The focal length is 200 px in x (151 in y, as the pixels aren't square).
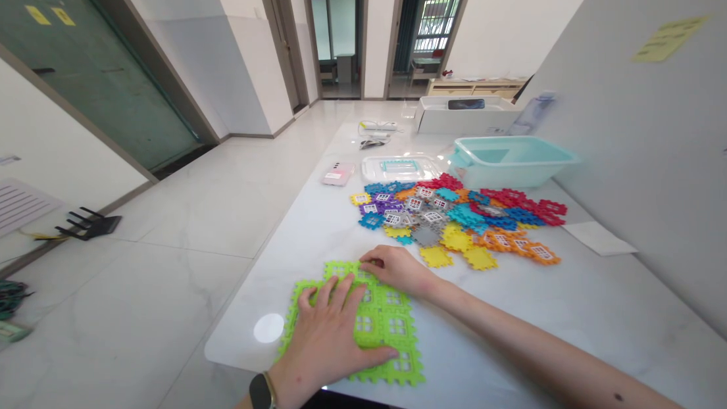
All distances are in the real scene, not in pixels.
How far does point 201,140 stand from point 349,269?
121.23 inches

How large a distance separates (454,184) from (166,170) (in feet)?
9.90

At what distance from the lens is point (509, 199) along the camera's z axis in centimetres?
55.2

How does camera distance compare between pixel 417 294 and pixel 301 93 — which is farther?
pixel 301 93

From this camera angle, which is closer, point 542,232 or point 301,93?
point 542,232

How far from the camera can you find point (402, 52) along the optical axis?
4.76 meters

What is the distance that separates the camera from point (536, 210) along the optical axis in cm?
53.7

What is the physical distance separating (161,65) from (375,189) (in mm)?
2527

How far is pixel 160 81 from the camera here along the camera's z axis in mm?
1570

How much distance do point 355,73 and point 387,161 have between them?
6187mm

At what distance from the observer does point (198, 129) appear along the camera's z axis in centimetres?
214.5

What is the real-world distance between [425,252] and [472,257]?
0.08 m

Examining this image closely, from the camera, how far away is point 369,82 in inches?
129.74

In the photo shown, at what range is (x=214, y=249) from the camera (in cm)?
122.7

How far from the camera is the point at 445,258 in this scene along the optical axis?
16.51 inches

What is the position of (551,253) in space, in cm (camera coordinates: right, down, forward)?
(35.4, 12.0, 44.1)

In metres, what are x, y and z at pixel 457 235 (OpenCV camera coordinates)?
(0.188, 0.081, 0.448)

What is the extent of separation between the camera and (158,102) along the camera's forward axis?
1.66 m

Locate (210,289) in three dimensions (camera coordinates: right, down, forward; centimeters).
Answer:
(-88.0, 64.4, 112.1)

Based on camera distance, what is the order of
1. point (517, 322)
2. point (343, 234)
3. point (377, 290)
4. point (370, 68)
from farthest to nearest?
point (370, 68)
point (343, 234)
point (377, 290)
point (517, 322)

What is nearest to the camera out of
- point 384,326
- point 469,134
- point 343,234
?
point 384,326

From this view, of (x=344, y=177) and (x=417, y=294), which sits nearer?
(x=417, y=294)

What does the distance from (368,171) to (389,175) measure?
67 mm
